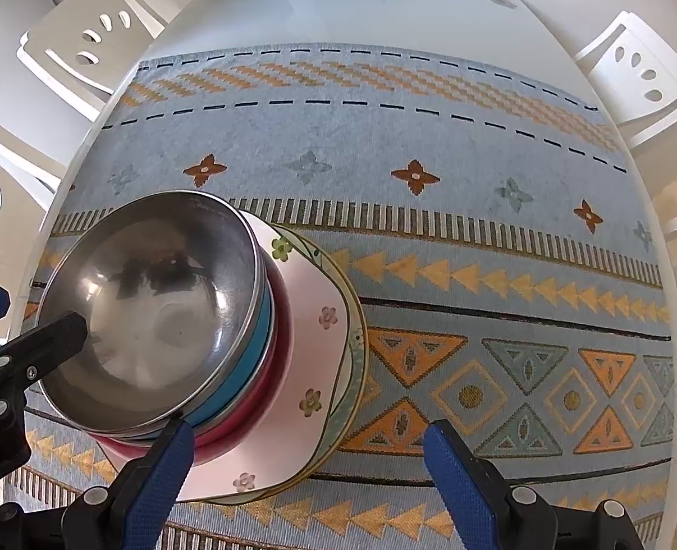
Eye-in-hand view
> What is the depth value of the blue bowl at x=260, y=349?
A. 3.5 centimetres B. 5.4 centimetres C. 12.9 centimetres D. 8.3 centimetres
C
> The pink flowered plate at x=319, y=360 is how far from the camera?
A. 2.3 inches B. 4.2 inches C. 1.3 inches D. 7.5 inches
D
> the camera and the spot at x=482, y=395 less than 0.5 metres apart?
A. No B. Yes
B
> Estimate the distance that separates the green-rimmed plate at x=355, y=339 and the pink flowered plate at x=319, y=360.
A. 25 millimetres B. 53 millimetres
A
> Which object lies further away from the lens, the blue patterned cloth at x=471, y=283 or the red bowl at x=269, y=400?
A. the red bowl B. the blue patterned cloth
B
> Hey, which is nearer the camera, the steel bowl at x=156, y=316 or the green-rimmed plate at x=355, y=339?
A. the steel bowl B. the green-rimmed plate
A
